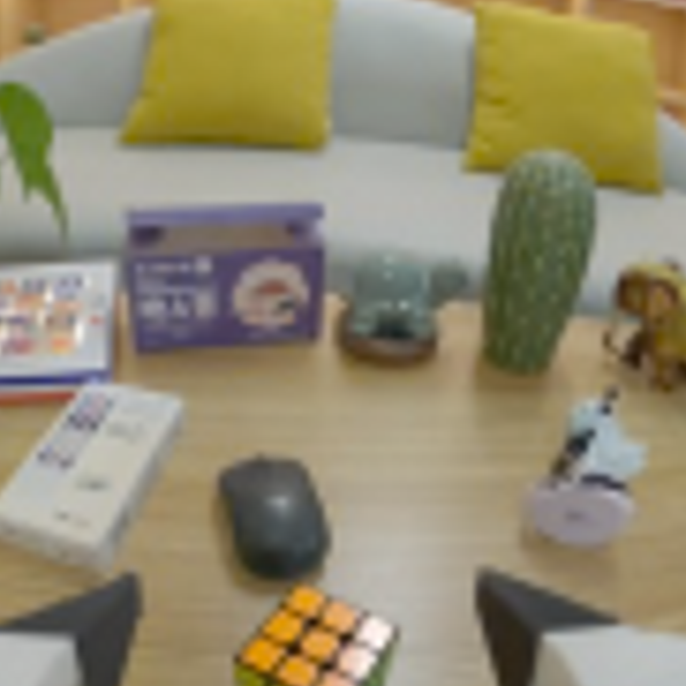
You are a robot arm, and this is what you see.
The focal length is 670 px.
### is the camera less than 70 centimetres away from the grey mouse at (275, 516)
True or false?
true

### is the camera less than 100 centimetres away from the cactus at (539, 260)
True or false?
true

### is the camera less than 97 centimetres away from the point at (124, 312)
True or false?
true

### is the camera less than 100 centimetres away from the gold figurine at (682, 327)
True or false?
true

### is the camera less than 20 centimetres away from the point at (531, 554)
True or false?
false

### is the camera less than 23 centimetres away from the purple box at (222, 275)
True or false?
false

